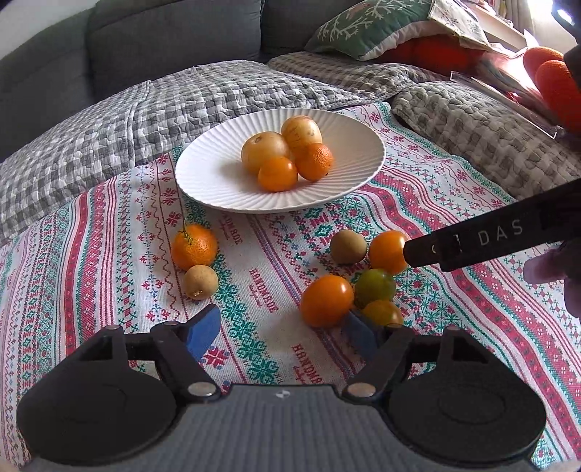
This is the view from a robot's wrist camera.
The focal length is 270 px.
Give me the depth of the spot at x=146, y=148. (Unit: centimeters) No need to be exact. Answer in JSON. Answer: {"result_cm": 33}
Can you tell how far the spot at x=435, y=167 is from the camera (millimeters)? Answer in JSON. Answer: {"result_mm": 262}
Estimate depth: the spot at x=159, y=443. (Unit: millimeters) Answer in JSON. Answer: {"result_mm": 38}
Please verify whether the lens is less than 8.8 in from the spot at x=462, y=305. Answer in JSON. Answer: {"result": true}
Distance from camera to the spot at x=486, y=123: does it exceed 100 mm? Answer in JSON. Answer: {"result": true}
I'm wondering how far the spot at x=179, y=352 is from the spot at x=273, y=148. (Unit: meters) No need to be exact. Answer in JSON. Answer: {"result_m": 0.22}
